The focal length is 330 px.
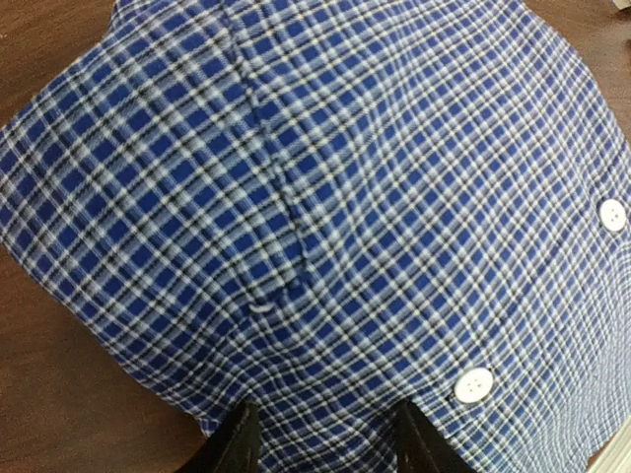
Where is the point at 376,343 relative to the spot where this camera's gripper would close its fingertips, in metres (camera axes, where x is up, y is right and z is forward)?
(0.024, 0.014, 0.001)

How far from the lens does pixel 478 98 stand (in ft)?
0.36

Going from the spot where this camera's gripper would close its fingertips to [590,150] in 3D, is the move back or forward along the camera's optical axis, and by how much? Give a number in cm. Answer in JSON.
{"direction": "forward", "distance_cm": 2.3}

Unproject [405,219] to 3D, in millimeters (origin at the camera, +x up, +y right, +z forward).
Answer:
(8, 25, 100)

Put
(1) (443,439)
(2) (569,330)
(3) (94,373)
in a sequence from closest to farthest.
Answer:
(1) (443,439), (3) (94,373), (2) (569,330)

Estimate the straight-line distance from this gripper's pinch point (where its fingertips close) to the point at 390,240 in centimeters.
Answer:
5.8

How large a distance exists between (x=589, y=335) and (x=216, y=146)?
17.2 centimetres

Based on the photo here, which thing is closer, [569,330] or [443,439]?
[443,439]

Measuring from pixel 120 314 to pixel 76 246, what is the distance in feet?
0.07

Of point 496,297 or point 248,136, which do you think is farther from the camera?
point 496,297

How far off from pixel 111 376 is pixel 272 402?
0.06m

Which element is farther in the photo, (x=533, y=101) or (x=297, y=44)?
(x=533, y=101)

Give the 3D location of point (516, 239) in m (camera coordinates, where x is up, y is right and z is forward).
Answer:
(0.002, 0.070, 0.108)

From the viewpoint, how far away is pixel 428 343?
97mm

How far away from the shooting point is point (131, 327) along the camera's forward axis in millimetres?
78

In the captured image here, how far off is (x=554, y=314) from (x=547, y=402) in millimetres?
42

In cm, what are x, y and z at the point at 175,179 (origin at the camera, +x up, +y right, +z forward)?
(1.7, -3.8, 7.9)

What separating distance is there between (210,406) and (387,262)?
0.230 feet

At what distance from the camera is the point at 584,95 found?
114mm

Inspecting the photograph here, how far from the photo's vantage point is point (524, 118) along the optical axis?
0.11 metres

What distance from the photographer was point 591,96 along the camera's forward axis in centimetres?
11.3

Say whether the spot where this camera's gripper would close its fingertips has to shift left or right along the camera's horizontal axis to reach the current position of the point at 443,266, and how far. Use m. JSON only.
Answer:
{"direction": "right", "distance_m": 0.037}

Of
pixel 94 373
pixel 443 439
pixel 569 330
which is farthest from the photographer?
pixel 569 330

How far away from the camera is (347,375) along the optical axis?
0.09 meters

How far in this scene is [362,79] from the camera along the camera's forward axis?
9.1 centimetres

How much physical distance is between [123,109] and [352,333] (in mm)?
89

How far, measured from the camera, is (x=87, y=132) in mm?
68
